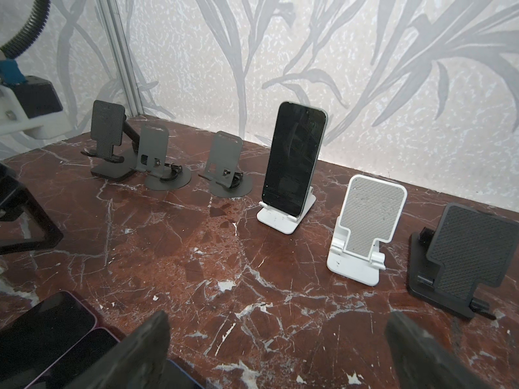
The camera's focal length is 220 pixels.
* **the dark phone left/right from fingers:** Right by 2.3 centimetres.
* **the white phone stand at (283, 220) sideways correction:** Right by 0.9 centimetres.
* **remaining stroke from fingertips to the dark phone:** 23.8 centimetres.
